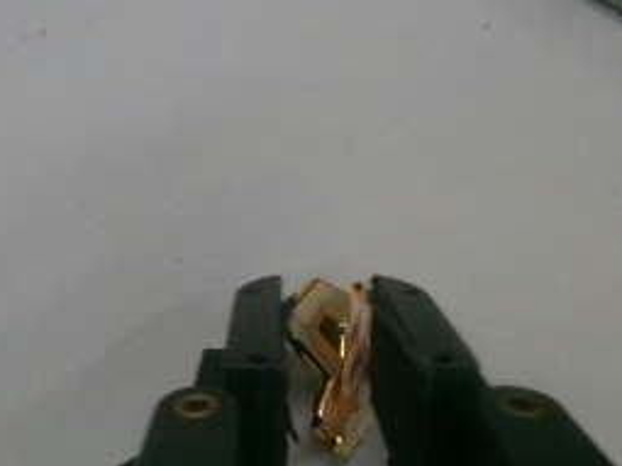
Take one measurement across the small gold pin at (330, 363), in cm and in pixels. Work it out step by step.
Real size: about 3.5 cm
Edges: (327, 283), (334, 454)
Size in the image = sqrt((334 - 327)^2 + (454 - 283)^2) = 171 px
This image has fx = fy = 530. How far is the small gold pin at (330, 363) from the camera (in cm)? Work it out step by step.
Depth = focal length * real size / size in the image = 530 * 3.5 / 171 = 10.8 cm
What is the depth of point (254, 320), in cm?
8.6
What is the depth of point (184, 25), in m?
0.170
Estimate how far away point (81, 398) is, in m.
0.113
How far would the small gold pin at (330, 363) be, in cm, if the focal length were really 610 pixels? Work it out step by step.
Depth = focal length * real size / size in the image = 610 * 3.5 / 171 = 12.5 cm
